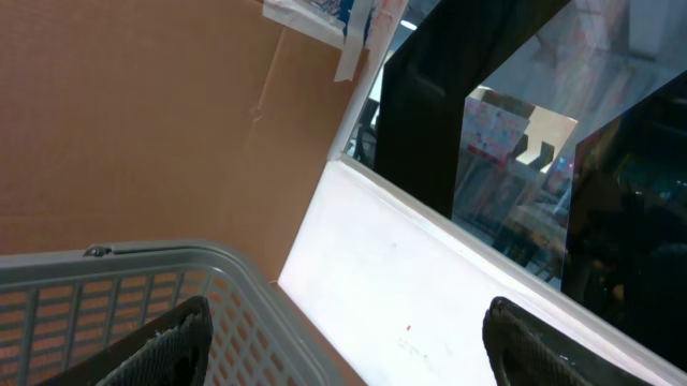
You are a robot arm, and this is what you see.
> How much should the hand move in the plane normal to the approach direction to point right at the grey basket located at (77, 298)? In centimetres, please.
Go 28.7 cm left and 19.2 cm down.
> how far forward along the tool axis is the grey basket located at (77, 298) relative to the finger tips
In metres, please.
That'd be 0.211 m.
